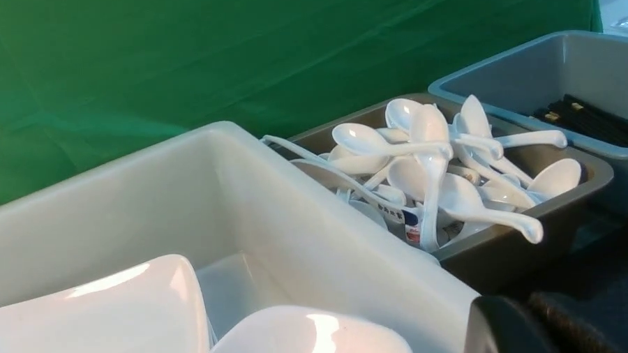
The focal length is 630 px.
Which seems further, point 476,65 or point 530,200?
point 476,65

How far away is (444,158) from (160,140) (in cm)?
29.6

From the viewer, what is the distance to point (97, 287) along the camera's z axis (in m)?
0.595

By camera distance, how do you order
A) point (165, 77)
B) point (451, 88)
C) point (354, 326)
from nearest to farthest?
point (354, 326)
point (165, 77)
point (451, 88)

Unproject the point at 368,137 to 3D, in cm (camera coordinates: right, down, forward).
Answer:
(5.6, -4.1, 66.1)

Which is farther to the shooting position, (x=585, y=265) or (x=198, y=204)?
(x=198, y=204)

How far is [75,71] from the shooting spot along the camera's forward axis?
60.7 cm

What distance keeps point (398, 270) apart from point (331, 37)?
15.72 inches

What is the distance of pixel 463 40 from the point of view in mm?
806

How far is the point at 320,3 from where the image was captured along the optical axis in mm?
701

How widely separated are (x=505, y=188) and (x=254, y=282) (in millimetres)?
261

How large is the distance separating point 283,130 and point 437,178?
221 mm

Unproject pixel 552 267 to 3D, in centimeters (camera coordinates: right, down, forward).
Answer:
(20.6, 7.9, 56.5)

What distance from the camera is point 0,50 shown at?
0.571 metres

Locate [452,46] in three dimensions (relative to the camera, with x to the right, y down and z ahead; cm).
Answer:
(17.1, -16.2, 80.1)

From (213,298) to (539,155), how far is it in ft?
1.119

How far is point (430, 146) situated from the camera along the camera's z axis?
59.7cm

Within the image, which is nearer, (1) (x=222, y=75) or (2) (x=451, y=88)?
(1) (x=222, y=75)

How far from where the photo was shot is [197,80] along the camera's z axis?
66.6 cm

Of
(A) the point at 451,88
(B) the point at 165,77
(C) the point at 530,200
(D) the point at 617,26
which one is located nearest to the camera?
(C) the point at 530,200

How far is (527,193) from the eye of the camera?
0.545 meters

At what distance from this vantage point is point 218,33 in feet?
2.165

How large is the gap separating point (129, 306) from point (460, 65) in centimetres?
50.4
